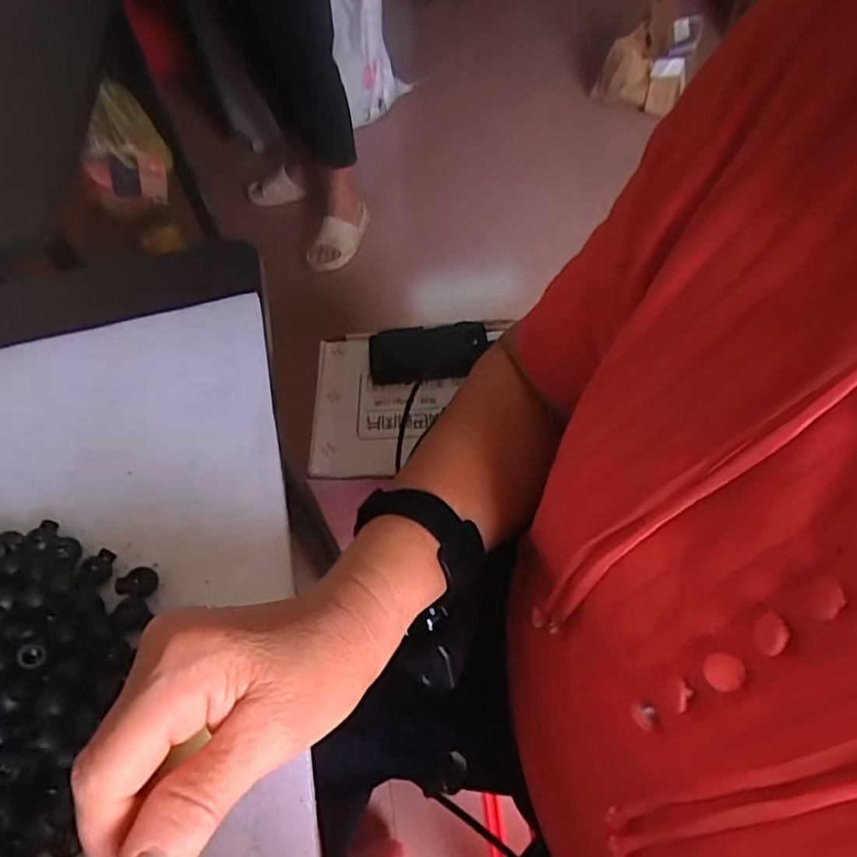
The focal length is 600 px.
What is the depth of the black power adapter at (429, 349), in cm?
81.5
